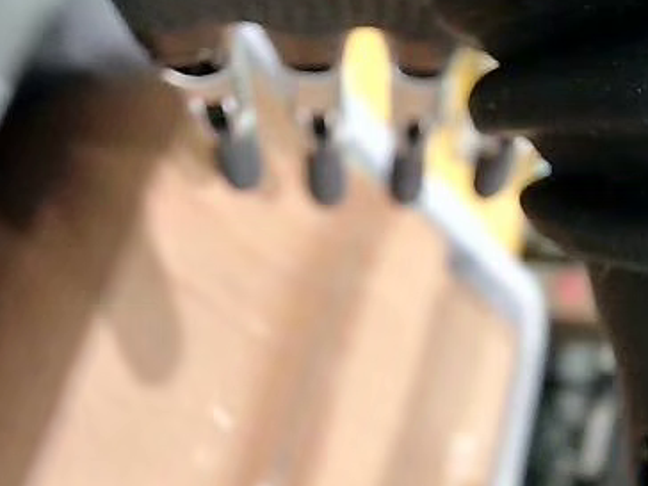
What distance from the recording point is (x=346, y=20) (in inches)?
3.72

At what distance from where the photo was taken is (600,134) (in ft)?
0.165

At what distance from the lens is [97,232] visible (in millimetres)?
125

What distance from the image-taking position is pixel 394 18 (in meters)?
0.094

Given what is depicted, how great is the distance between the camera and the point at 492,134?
64 millimetres

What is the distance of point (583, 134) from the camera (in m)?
0.052

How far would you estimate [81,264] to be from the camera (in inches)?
4.82
